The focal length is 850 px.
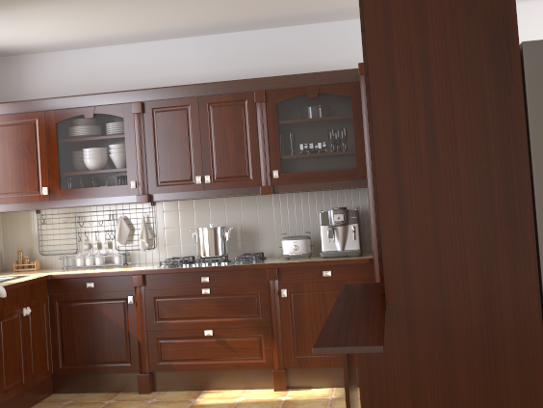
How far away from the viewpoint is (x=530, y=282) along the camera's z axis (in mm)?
3267

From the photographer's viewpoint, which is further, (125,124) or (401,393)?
(125,124)

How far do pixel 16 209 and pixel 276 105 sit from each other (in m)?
1.98

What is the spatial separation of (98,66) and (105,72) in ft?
0.25

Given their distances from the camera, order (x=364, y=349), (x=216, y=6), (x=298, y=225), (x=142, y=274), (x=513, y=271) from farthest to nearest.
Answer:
1. (x=298, y=225)
2. (x=142, y=274)
3. (x=216, y=6)
4. (x=513, y=271)
5. (x=364, y=349)

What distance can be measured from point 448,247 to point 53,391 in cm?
346

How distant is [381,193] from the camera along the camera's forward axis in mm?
3336

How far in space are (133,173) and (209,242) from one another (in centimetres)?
70

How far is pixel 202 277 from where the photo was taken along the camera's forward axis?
557 centimetres

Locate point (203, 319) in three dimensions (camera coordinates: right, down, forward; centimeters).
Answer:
(-45, 76, 560)

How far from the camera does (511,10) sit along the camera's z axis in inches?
128

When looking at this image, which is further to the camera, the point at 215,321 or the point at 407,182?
the point at 215,321

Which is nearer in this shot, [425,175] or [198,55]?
[425,175]

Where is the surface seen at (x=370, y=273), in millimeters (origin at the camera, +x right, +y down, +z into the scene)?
(617, 434, 5440)

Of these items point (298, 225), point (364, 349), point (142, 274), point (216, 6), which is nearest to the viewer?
point (364, 349)

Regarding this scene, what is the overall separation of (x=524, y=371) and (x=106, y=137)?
3.44 meters

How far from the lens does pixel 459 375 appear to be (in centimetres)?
331

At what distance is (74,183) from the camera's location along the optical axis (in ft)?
19.1

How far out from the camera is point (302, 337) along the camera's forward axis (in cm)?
551

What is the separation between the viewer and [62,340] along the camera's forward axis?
5739 mm

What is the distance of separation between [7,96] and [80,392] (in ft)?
7.54

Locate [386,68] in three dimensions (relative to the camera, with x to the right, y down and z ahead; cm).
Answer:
(45, -52, 333)

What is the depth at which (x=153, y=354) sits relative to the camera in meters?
5.65
